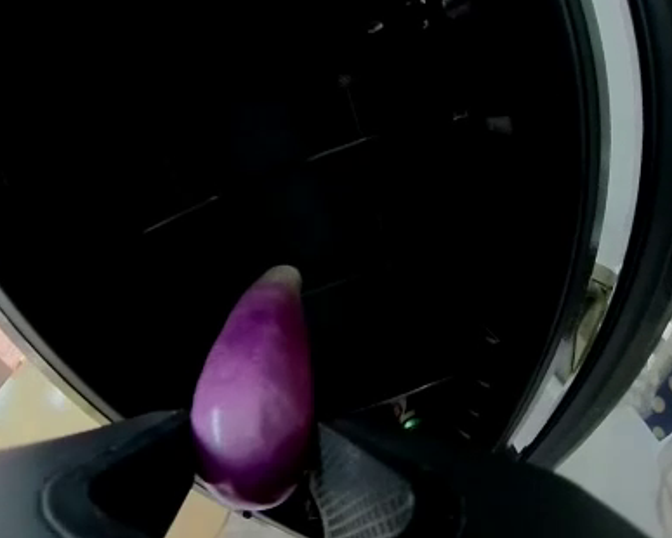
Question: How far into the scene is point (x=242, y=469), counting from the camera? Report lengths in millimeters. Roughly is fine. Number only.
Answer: 68

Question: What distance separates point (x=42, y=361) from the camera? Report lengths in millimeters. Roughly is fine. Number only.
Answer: 86

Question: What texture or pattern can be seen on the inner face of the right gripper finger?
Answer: It has a grid of fine ridged lines.

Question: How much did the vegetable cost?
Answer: Can't tell from the photo.

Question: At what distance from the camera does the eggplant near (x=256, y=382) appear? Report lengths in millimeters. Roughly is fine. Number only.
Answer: 82

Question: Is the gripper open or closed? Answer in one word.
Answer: Open

